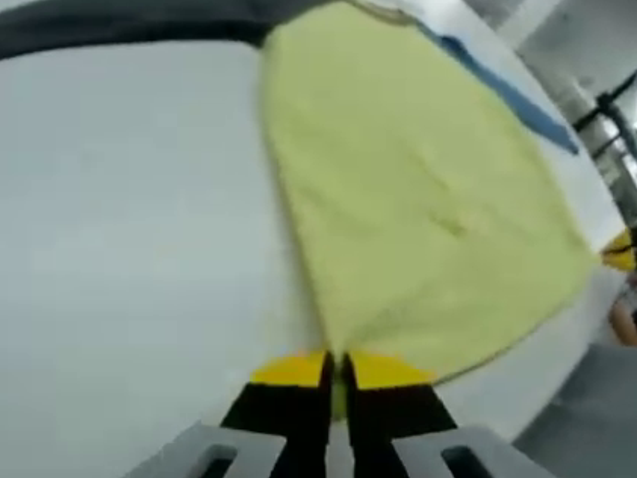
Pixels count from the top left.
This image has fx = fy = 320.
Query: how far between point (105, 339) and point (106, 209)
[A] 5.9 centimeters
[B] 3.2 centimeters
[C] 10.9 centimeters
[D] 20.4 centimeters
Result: [A]
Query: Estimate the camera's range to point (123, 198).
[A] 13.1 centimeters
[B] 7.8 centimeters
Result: [A]
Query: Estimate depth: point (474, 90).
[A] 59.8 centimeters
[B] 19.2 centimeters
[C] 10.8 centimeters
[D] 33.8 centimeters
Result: [D]
